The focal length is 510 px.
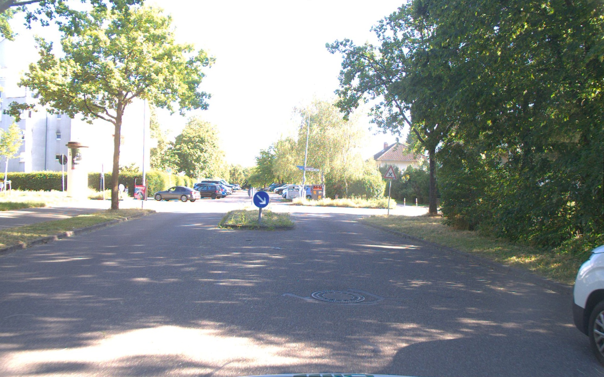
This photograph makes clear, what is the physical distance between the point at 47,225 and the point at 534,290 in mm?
15492

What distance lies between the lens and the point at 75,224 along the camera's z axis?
1837 centimetres

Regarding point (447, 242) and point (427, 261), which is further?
point (447, 242)

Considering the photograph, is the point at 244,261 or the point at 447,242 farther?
the point at 447,242

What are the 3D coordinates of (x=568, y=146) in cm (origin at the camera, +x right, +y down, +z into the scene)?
(574, -81, 1114)

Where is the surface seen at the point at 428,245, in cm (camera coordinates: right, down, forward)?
(356, 168, 1488)

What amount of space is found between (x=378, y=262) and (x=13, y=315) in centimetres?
700

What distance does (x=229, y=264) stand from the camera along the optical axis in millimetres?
9853

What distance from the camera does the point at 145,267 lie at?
9582 mm

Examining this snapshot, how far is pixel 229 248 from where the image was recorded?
12.4 metres

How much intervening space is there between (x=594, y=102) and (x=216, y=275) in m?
8.83

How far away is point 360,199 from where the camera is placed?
47.2m

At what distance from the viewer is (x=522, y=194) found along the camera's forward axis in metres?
12.7

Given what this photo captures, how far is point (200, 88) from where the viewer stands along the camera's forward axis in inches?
983

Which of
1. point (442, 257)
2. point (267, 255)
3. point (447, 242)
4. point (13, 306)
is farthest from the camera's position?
point (447, 242)

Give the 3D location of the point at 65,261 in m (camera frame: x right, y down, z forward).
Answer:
(-4.91, 1.47, 10.34)

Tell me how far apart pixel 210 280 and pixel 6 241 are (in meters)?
6.81

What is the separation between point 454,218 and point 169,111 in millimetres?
16686

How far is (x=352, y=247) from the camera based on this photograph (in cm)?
1312

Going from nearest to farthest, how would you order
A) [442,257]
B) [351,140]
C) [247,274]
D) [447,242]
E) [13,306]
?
[13,306]
[247,274]
[442,257]
[447,242]
[351,140]

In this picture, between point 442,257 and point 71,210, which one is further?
point 71,210

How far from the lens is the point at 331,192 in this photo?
184 feet

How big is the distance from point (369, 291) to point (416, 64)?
7857 mm
